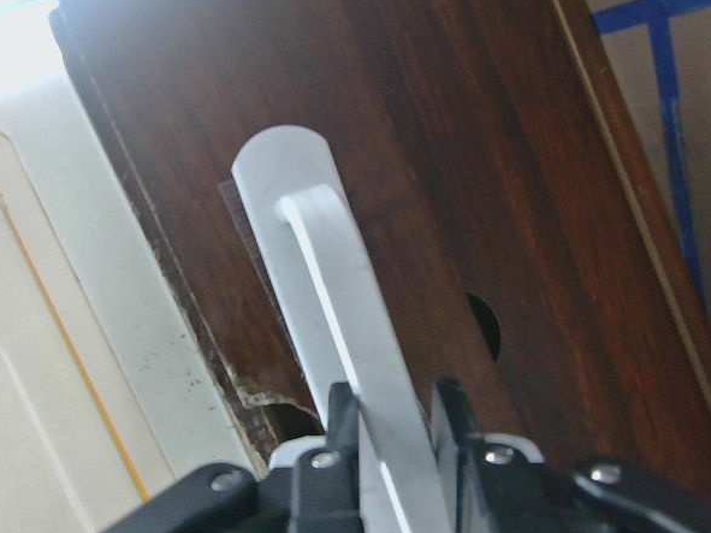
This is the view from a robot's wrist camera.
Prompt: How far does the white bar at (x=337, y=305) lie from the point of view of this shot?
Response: Depth: 5.5 in.

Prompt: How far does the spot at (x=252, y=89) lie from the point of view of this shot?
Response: Depth: 6.6 in.

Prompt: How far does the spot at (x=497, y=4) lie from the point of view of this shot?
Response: Depth: 9.1 in.

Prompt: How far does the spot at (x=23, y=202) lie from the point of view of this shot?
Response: Depth: 8.0 in.

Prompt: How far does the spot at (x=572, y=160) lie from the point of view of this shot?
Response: Depth: 9.4 in.

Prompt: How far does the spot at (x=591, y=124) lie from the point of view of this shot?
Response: Depth: 9.5 in.

